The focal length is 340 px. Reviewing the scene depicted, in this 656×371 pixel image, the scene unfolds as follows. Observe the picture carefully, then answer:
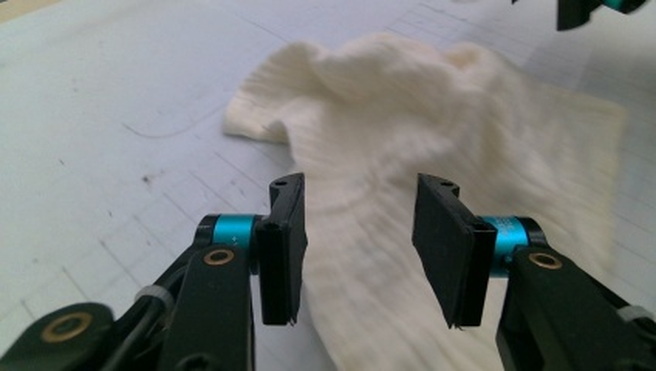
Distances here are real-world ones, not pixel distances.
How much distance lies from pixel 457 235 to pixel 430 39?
0.874ft

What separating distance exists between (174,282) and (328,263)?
0.109 metres

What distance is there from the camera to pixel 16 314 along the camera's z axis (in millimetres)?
154

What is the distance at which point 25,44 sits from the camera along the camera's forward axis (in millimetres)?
277

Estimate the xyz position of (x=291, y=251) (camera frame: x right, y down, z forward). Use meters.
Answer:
(-0.008, 0.015, 0.077)

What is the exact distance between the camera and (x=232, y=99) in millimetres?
234

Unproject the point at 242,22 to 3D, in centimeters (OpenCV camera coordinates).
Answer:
(-7.8, -14.7, 30.2)

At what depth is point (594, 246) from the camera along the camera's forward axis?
0.182 meters

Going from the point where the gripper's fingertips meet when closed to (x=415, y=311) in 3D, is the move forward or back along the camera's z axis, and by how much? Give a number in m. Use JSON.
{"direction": "forward", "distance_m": 0.046}

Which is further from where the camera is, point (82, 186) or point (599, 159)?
point (599, 159)

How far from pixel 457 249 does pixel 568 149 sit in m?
0.202

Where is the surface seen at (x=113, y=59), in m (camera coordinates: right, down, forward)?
(-0.172, -0.101, 0.267)

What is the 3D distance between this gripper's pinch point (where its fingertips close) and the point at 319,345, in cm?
7.5

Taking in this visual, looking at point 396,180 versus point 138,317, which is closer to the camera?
point 138,317

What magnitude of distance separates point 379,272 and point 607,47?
29.9 centimetres

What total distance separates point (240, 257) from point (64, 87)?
0.265 metres

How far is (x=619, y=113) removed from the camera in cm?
24.3

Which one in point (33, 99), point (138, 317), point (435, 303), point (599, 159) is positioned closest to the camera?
point (138, 317)

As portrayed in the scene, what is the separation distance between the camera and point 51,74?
254 mm

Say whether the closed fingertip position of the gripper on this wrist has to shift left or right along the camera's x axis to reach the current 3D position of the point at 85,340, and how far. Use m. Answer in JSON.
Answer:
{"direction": "left", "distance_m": 0.046}

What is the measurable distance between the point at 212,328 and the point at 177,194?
0.521 ft

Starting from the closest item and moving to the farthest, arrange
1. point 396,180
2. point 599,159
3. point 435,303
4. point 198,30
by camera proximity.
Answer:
point 435,303 → point 396,180 → point 599,159 → point 198,30

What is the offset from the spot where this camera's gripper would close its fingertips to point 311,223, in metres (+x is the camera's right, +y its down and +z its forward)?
(-0.018, 0.013, 0.069)

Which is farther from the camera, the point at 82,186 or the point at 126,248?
the point at 82,186

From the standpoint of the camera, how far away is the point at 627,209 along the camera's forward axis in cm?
19.6

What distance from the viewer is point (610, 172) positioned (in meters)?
0.212

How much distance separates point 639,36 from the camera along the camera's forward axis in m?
0.302
